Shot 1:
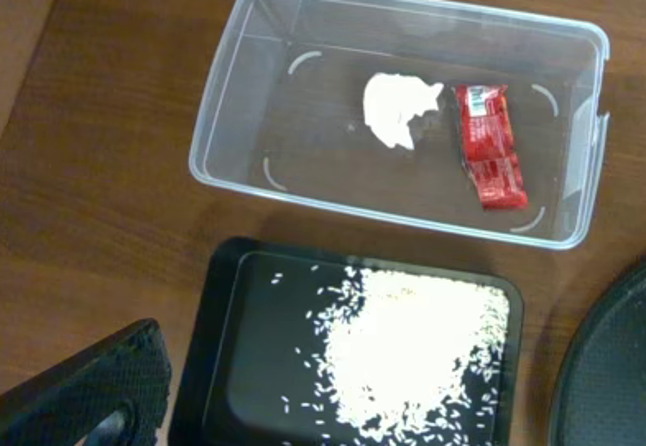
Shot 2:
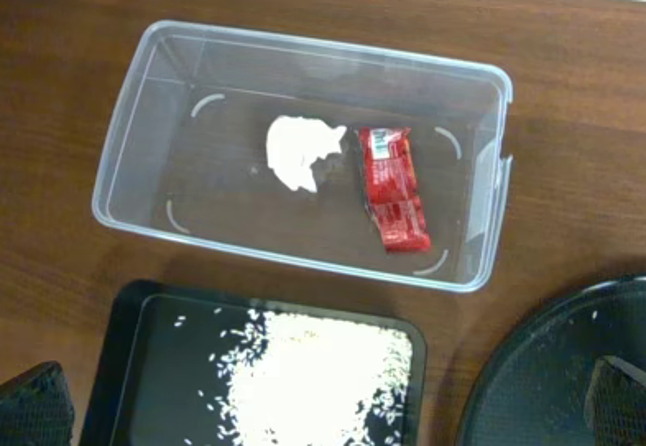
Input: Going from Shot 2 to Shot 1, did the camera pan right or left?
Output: left
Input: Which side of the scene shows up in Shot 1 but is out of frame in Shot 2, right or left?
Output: left
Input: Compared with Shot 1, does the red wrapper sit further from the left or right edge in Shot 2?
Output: right
